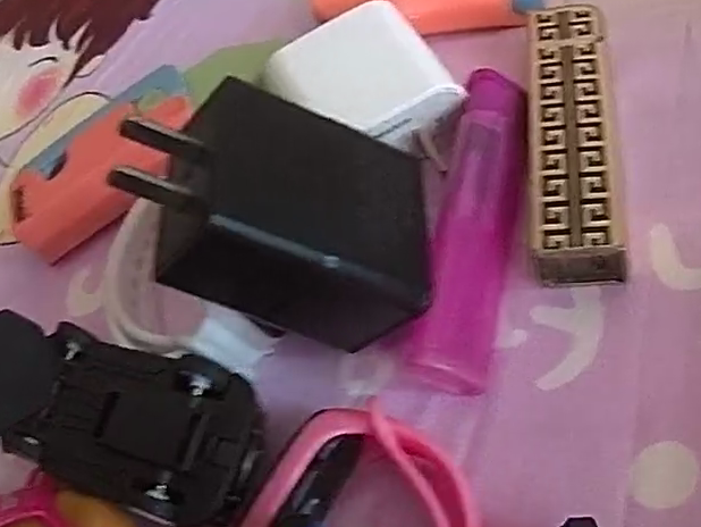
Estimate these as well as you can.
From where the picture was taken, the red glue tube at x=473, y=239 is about 0.149 meters away.
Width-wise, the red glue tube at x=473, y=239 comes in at 0.018 meters.
